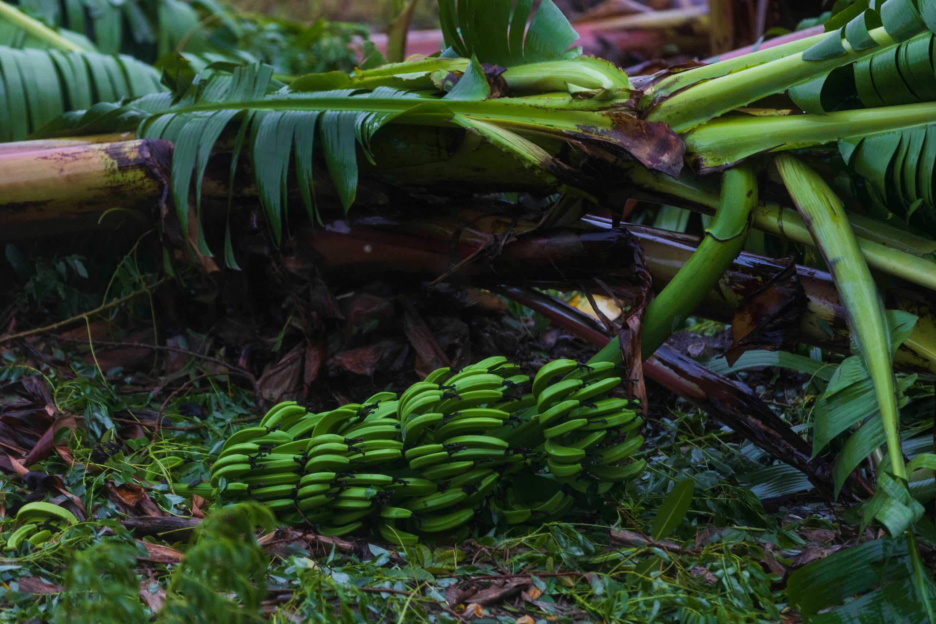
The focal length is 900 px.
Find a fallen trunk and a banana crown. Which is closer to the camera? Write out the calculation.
Fallen trunk: pixel (697, 389), depth ≈ 190.9 cm
Banana crown: pixel (439, 450), depth ≈ 157.4 cm
Compare the depths: 157.4 < 190.9
Answer: banana crown
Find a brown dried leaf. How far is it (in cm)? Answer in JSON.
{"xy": [769, 315], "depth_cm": 178.6}
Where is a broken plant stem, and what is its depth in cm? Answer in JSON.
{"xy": [849, 288], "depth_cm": 160.2}
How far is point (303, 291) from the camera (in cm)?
231.2
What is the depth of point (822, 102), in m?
1.786
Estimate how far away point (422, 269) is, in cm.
226.9
